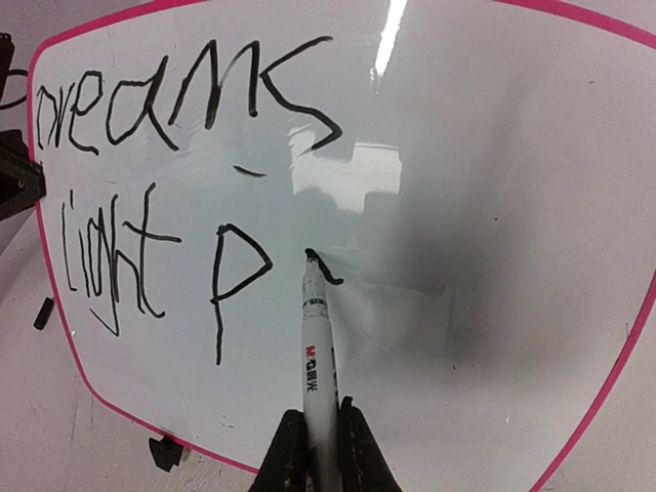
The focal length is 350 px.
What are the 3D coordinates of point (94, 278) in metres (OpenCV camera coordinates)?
(-0.138, 0.019, 0.186)

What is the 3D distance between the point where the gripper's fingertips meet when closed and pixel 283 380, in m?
0.08

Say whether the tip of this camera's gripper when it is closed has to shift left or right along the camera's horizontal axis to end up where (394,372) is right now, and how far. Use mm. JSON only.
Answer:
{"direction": "right", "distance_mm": 30}

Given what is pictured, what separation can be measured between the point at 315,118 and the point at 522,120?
73 millimetres

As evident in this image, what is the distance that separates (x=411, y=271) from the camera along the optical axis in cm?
13.0

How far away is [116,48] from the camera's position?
131mm

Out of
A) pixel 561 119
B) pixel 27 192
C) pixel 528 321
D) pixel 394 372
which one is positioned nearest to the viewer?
pixel 561 119

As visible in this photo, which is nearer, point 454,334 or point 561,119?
point 561,119

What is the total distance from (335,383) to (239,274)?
0.08 m

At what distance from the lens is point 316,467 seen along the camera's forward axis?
7.4 cm

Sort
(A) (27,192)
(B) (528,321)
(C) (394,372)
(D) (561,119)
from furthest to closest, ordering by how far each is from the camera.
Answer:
(A) (27,192), (C) (394,372), (B) (528,321), (D) (561,119)

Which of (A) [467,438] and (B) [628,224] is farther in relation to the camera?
(A) [467,438]

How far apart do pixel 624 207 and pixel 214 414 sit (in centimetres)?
23.6

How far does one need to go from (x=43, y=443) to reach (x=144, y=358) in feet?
0.76

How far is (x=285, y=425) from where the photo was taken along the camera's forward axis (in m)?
0.08

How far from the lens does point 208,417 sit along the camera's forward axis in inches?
7.81

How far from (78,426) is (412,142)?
37.5cm

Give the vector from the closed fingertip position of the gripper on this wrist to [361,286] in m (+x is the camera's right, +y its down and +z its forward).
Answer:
(0.014, -0.035, 0.044)

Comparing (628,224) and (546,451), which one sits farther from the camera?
(546,451)

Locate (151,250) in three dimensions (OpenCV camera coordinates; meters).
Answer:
(-0.085, 0.002, 0.163)

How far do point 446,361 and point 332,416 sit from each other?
0.07 meters

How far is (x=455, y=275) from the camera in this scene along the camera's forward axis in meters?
0.13

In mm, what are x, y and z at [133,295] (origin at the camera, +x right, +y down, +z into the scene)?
(-105, 28, 179)

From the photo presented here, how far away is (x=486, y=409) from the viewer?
142 mm

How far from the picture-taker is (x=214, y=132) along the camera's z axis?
0.13 metres

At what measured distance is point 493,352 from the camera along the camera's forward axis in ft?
0.43

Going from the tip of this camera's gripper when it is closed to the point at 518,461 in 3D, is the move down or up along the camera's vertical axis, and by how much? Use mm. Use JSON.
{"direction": "down", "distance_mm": 67}
